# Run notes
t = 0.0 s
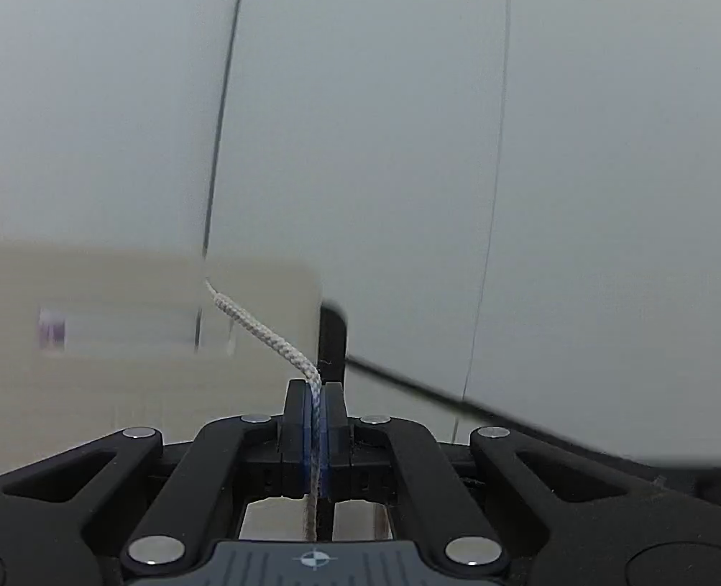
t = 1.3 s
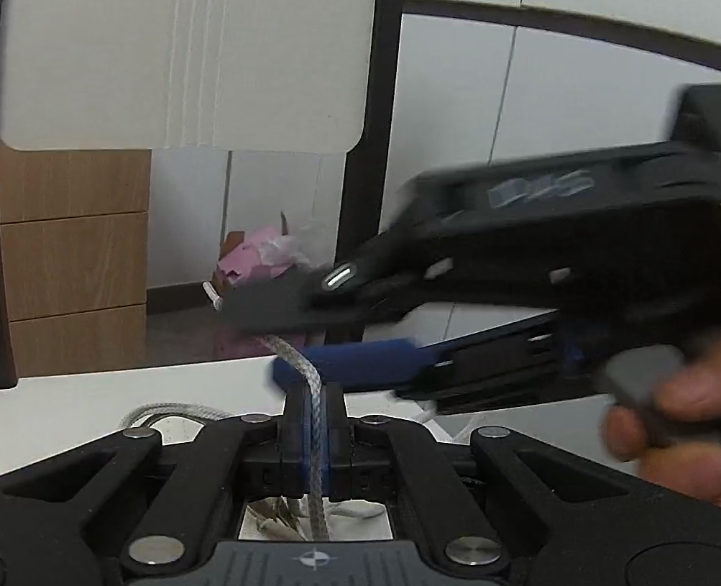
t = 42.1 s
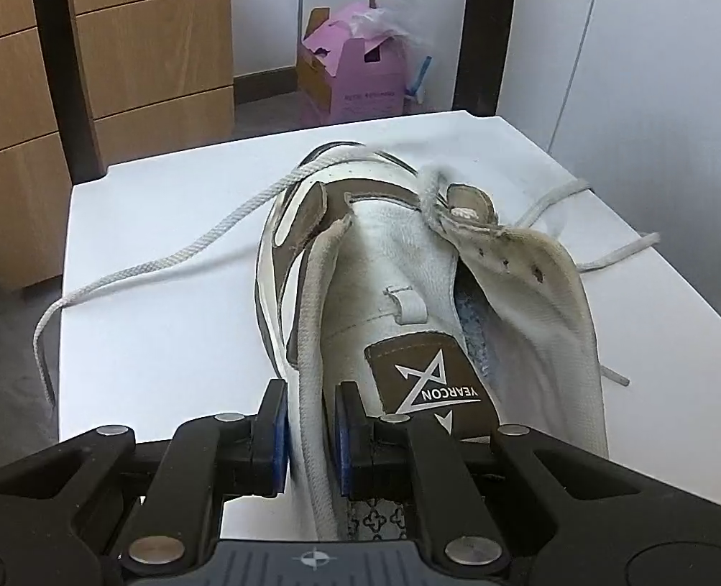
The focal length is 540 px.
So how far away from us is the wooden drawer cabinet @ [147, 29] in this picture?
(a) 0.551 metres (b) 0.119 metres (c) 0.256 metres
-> (a) 0.551 metres
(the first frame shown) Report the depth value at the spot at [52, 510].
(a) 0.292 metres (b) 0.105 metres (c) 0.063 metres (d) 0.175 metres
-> (c) 0.063 metres
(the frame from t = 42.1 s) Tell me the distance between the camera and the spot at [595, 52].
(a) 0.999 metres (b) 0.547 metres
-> (b) 0.547 metres
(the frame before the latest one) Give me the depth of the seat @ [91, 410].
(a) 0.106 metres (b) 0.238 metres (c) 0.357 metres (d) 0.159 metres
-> (c) 0.357 metres
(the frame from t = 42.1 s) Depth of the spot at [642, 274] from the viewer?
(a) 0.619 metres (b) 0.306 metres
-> (b) 0.306 metres
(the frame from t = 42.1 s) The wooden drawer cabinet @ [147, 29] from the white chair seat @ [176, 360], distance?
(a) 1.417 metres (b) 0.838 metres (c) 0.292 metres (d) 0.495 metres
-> (d) 0.495 metres
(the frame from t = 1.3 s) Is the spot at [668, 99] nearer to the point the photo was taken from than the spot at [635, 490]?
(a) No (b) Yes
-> (a) No
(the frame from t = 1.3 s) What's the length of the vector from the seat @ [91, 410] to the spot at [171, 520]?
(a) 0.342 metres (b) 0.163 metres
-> (a) 0.342 metres
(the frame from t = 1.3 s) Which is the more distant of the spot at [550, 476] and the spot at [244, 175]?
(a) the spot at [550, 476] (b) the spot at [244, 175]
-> (b) the spot at [244, 175]
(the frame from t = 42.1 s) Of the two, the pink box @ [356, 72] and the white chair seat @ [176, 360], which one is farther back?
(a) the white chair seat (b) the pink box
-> (b) the pink box
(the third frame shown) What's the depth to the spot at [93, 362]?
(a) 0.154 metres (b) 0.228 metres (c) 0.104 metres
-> (b) 0.228 metres
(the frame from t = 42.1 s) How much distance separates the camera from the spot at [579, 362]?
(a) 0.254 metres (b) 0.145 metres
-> (b) 0.145 metres
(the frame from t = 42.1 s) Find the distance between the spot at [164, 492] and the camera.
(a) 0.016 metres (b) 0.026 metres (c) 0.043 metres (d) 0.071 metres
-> (d) 0.071 metres
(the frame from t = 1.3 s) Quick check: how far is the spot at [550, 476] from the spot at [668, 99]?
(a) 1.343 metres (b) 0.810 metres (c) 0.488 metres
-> (c) 0.488 metres
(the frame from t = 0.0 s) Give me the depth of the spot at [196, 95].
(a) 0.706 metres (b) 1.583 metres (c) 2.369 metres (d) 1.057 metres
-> (d) 1.057 metres
